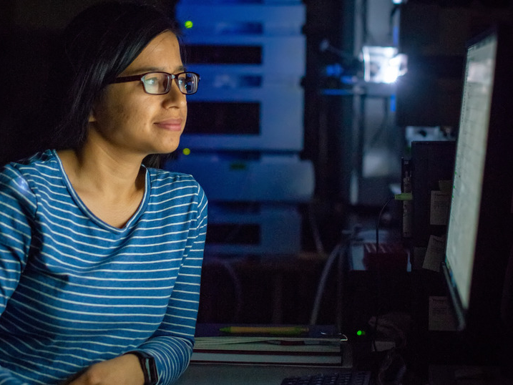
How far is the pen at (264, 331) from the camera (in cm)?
220.8
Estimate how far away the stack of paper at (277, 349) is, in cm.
216.2
